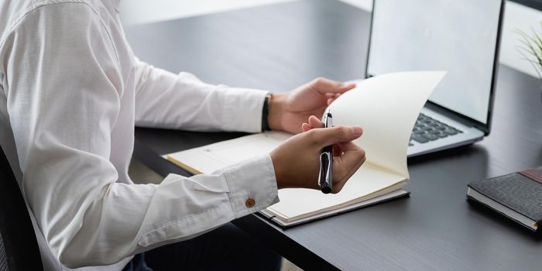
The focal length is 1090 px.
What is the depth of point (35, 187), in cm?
157.0
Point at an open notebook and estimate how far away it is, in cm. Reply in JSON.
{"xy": [379, 143], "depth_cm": 181.6}
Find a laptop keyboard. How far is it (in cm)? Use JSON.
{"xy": [430, 130], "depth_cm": 197.7}
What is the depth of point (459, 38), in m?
1.999
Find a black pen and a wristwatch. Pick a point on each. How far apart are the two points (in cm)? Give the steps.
Black pen: at (326, 159), depth ≈ 164.8 cm
Wristwatch: at (265, 114), depth ≈ 199.1 cm
Gap across the image ≈ 11.9 cm
Depth gap = 199.1 − 164.8 = 34.3 cm
Straight-line distance = √(gap across the image² + depth gap²) = √(11.9² + 34.3²) = 36.3 cm
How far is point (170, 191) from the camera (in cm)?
162.1
